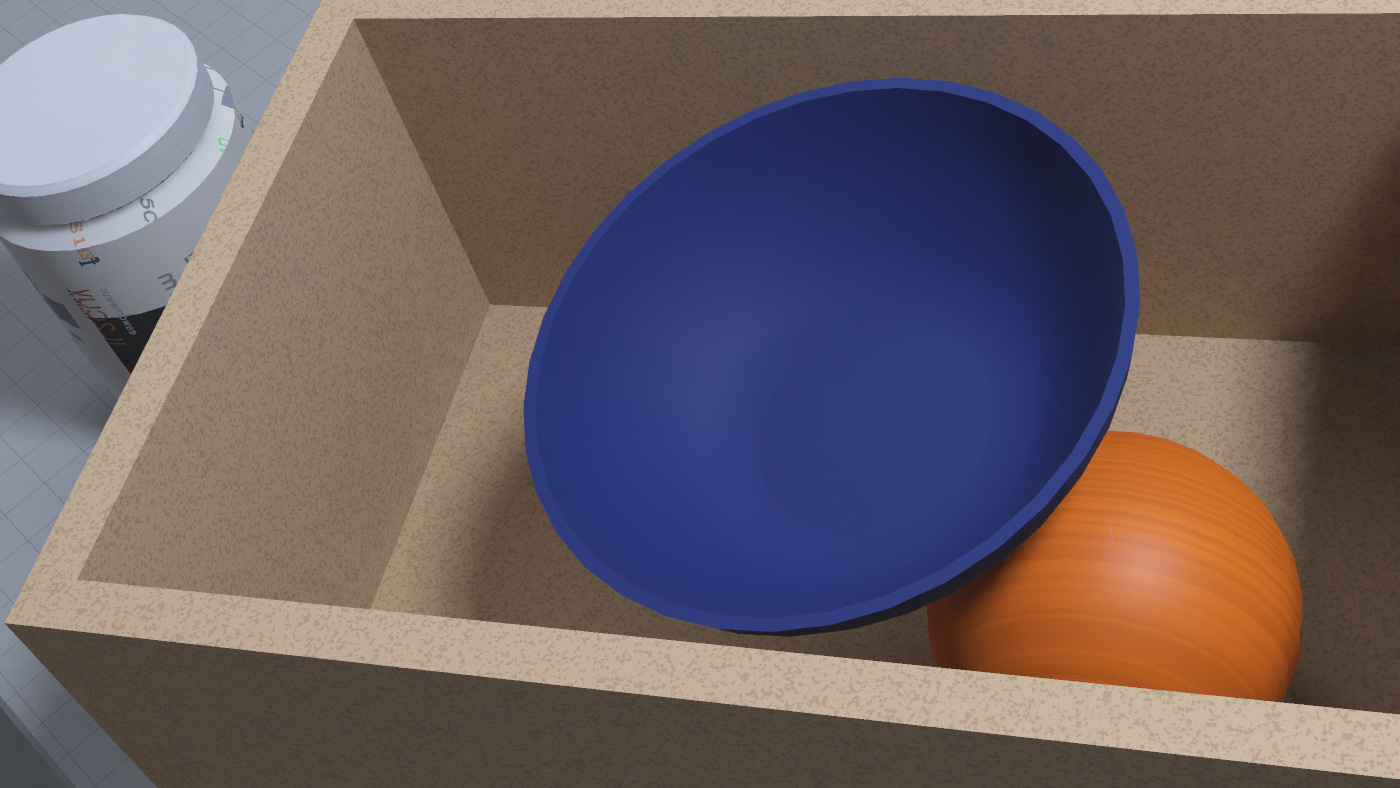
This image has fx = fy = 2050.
viewer distance to the bowl located at (x=833, y=358) - 19.1 inches
range to point (x=674, y=1) - 20.2 inches
direct distance point (x=99, y=623)–the bowl located at (x=833, y=358) - 6.9 inches
depth margin point (x=366, y=601) over point (x=350, y=683) - 5.7 inches
